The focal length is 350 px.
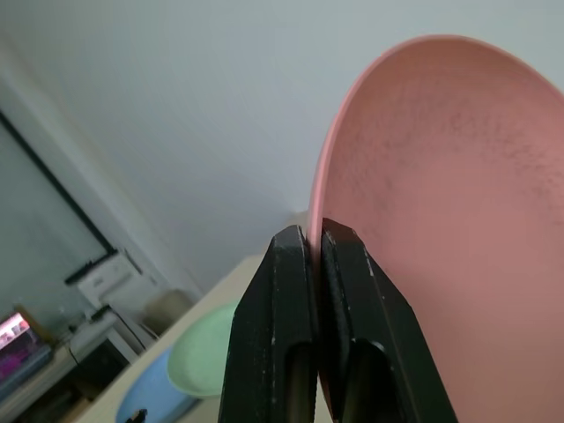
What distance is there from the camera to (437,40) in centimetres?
13.1

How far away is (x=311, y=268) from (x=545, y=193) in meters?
0.165

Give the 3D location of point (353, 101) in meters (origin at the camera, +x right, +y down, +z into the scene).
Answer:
(0.025, -0.037, 0.116)

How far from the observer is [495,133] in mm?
167

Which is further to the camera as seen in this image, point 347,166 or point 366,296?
point 347,166

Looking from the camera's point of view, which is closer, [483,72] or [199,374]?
[483,72]

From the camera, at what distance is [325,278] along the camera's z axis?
0.076m

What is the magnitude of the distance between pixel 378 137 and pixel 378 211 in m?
0.029

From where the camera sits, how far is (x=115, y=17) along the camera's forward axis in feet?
3.018

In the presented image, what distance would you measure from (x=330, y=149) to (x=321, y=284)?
0.125 feet

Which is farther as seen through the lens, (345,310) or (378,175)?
(378,175)

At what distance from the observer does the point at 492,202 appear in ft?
0.535

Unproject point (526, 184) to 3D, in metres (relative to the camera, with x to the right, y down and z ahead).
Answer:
(0.126, -0.014, 0.175)

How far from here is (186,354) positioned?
51.1 cm

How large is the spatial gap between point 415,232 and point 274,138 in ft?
2.429

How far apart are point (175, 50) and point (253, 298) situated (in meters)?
0.943

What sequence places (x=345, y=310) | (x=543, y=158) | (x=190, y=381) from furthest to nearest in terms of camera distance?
(x=190, y=381) → (x=543, y=158) → (x=345, y=310)

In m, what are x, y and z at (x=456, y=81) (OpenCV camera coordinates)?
(0.076, -0.055, 0.146)

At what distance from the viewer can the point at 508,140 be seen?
17.0 cm

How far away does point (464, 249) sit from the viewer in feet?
0.465

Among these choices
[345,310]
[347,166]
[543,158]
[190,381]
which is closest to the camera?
[345,310]

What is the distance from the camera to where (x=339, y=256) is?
0.242 ft
